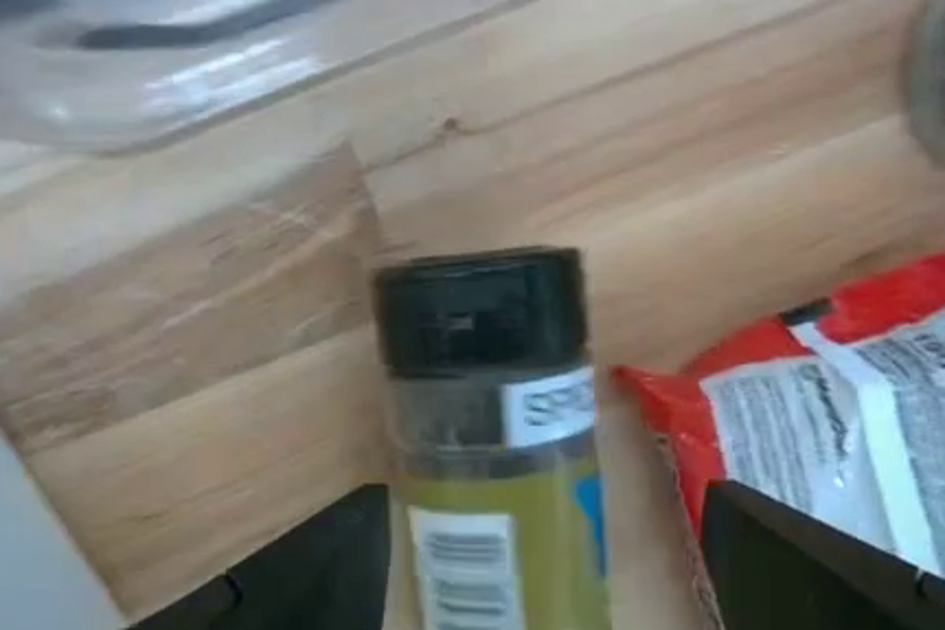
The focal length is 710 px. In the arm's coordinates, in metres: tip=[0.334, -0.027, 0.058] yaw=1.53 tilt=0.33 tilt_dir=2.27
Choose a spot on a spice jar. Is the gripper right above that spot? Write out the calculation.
Spice jar: at (494, 505)
Where the gripper would land: (524, 473)
Gap right in the image ≈ -0.006 m
Gap up in the image ≈ -0.006 m
Image right, in the arm's axes = (cos(yaw), sin(yaw)) = (cos(1.53), sin(1.53)) = (0.041, 0.999)
Image up, in the arm's axes = (-sin(yaw), cos(yaw)) = (-0.999, 0.041)
Move = gap right × image right + gap up × image up = -0.006 × (0.041, 0.999) + (-0.006) × (-0.999, 0.041) = (0.006, -0.006) m
New position = tip + move = (0.334, -0.027) + (0.006, -0.006) = (0.340, -0.033) m
Length of the move = √(0.006² + (-0.006)²) = 0.008 m
Lined up (within 0.02 m)? 0.008 < 0.02, so yes
